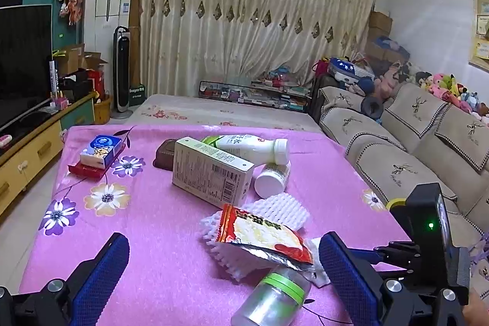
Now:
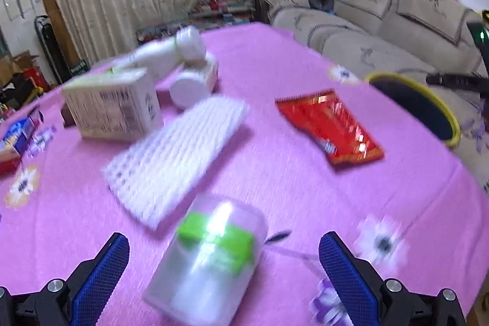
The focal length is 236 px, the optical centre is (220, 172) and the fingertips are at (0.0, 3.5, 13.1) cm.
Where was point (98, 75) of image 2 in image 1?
[202, 142]
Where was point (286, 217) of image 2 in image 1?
[313, 292]
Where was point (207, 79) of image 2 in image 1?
[284, 182]
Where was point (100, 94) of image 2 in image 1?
[213, 166]
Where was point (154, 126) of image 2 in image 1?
[241, 203]
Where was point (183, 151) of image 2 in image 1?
[263, 231]
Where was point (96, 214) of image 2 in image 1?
[185, 251]
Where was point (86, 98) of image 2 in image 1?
[197, 161]
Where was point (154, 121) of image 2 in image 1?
[242, 200]
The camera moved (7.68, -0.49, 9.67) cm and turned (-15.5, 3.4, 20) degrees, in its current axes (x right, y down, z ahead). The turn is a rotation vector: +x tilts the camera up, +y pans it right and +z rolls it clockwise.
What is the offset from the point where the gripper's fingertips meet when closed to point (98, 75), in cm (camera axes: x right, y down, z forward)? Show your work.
Match in image 1: (202, 142)
Lens distortion: too large to triangulate
Estimated depth ≈ 21.6 cm
Right of the camera ≈ -13.4 cm
Down from the camera ≈ -10.5 cm
From the fingertips = (right, down, depth) - fingertips = (-13.4, -10.5, 21.6) - (0.0, 3.5, 13.1) = (-13.4, -14.0, 8.5) cm
Between the fingers? no
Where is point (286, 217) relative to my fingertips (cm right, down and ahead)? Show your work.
Match in image 1: (313, 292)
Lens distortion: too large to triangulate
Estimated depth ≈ 17.1 cm
Right of the camera ≈ 4.9 cm
Down from the camera ≈ 3.4 cm
From the fingertips = (right, down, depth) - fingertips = (4.9, 3.4, 17.1) - (0.0, 3.5, 13.1) = (4.9, -0.1, 4.0) cm
Between the fingers? no
